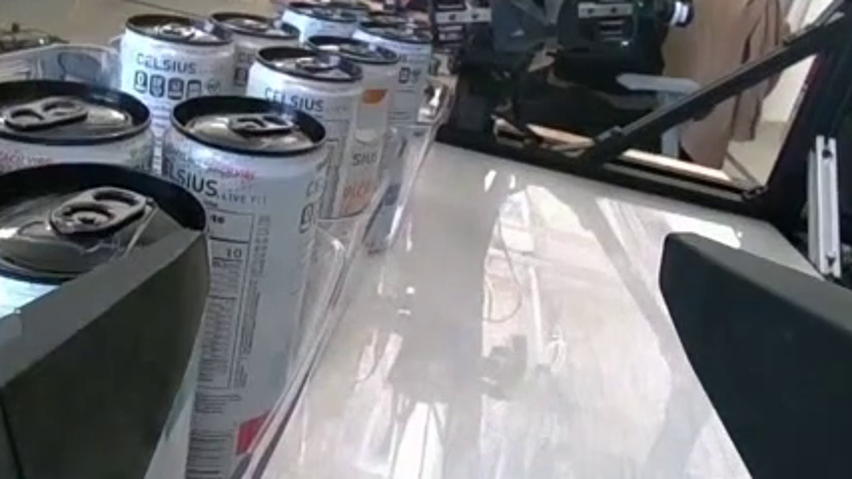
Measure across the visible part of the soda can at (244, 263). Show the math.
Real size ~ 14.0 cm
Edges: (244, 98), (244, 454)
Size in the image = 454 - 98 = 356 px
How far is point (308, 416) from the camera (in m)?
0.323
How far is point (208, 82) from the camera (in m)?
0.330
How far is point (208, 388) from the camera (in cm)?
23.6
